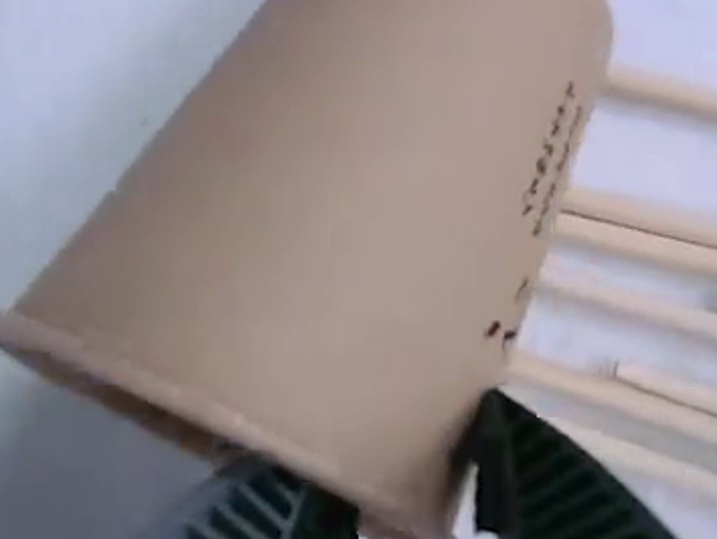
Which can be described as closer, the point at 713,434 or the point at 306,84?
the point at 306,84

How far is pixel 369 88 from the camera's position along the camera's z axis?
12.7cm

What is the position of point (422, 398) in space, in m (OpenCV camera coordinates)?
(0.008, 0.017, 0.121)

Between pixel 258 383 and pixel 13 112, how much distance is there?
0.115 meters

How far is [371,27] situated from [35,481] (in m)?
0.109

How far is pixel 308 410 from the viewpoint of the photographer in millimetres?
113

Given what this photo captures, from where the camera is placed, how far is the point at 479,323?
129 millimetres

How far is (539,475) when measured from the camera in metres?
0.110

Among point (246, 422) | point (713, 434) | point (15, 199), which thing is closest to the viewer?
point (246, 422)

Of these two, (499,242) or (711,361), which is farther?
(711,361)

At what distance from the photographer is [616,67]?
0.190 meters

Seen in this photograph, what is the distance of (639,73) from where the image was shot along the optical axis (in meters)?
0.189

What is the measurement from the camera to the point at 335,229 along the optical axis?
0.119 meters

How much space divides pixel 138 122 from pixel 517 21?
0.091 metres

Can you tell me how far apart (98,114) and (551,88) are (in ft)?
0.332

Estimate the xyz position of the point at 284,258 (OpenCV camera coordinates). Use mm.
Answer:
(-9, -1, 117)

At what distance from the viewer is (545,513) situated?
4.11 inches
